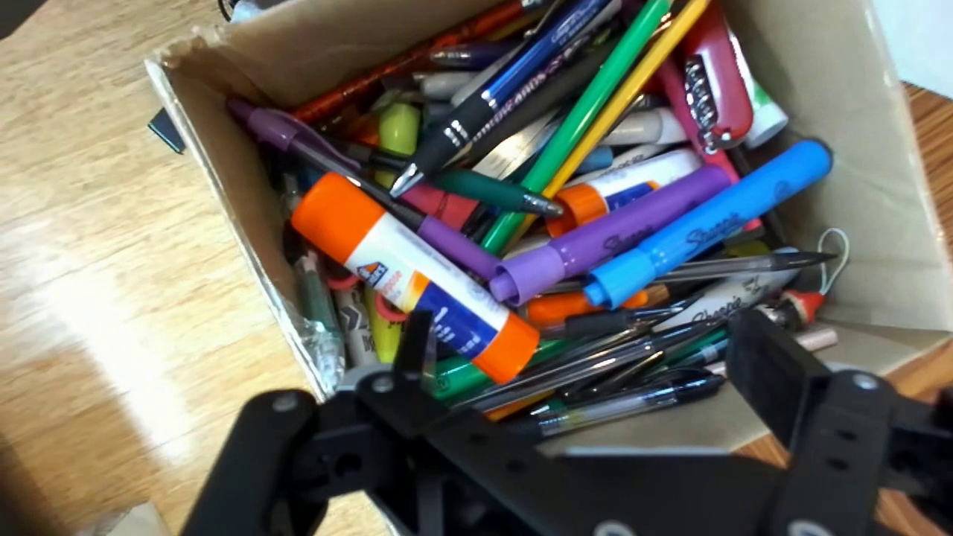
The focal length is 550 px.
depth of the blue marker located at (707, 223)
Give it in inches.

approximately 9 in

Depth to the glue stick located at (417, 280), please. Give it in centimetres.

approximately 20 cm

